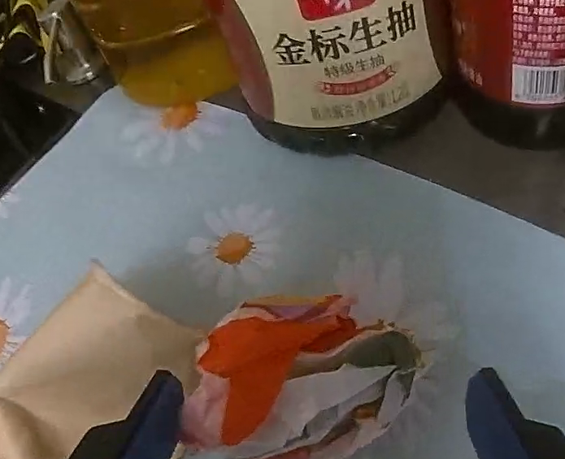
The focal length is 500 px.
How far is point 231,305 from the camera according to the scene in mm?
184

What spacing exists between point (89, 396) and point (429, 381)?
0.101 m

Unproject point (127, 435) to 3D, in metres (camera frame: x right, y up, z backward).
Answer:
(-0.030, -0.039, -0.087)

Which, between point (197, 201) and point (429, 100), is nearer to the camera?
point (429, 100)

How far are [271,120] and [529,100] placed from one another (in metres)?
0.105

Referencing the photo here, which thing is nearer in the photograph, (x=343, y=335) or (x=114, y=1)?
(x=343, y=335)

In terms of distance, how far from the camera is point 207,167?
233 mm

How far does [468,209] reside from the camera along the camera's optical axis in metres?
0.176

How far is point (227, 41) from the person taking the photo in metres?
0.189

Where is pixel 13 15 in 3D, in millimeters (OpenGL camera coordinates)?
(-258, 205, -394)

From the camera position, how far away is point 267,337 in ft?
0.361

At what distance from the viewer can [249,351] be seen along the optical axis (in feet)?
0.350

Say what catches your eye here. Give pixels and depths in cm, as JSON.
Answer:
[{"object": "crumpled red-and-white wrapper", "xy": [318, 391], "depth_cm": 10.7}]

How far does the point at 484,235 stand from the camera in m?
0.168

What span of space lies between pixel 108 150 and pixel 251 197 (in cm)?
10.6

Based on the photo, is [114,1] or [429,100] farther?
[114,1]

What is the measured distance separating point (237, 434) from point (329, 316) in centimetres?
3.8

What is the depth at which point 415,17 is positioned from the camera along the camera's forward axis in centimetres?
16.5
